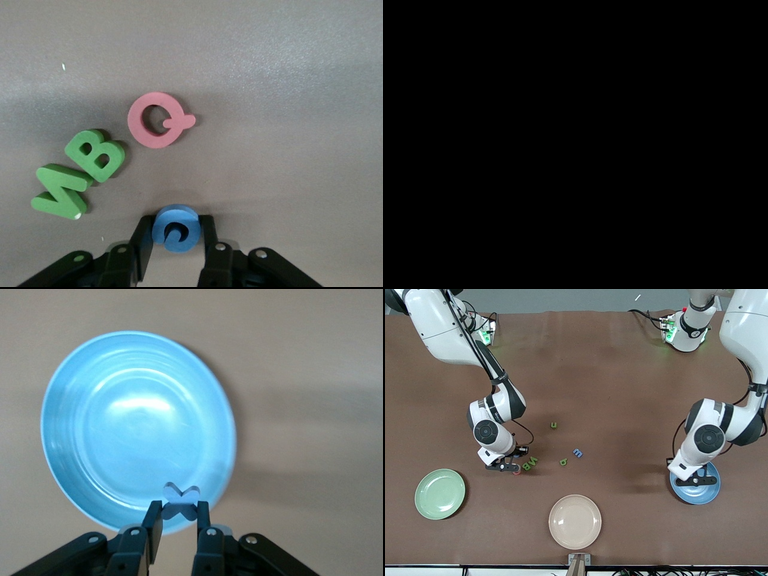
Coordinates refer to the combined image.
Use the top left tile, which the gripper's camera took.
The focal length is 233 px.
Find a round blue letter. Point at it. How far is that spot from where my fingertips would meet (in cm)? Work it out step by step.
Where the fingertips would meet: at (177, 228), depth ~ 16.4 cm
Round blue letter: at (174, 228), depth ~ 14.8 cm
Ahead = object depth - fingertip depth = 14.8 - 16.4 = -1.6 cm
Right of the fingertips ~ -0.1 cm
Down from the fingertips ~ -0.6 cm
Distance = sqrt(ahead**2 + right**2 + down**2) = sqrt((-1.6)**2 + (-0.1)**2 + (-0.6)**2) = 1.7 cm
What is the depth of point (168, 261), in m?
0.16
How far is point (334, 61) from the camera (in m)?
0.14
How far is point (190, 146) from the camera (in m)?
0.15
